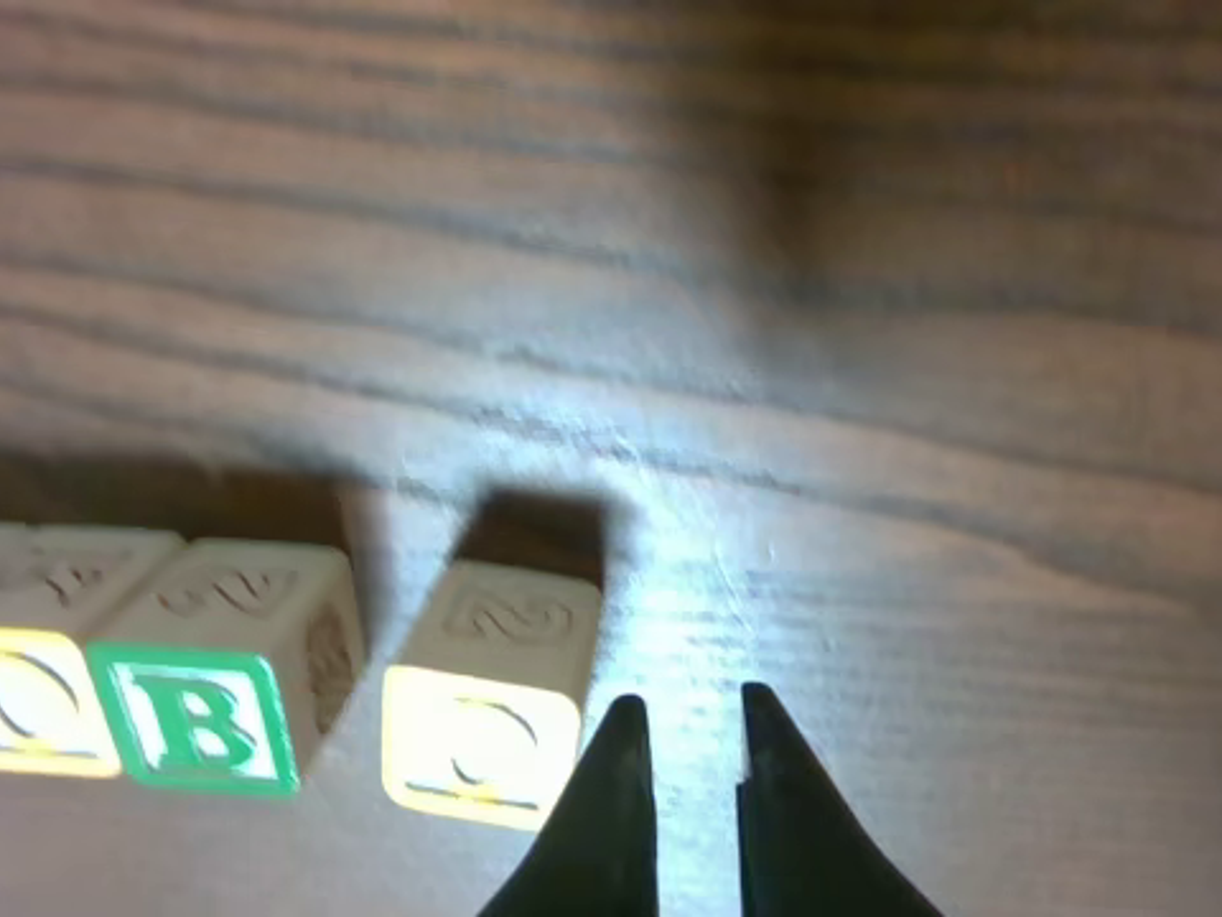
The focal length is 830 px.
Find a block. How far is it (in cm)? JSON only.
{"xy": [227, 661], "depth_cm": 12.6}
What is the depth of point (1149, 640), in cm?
15.0
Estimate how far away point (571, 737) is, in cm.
12.6
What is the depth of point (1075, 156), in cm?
11.6
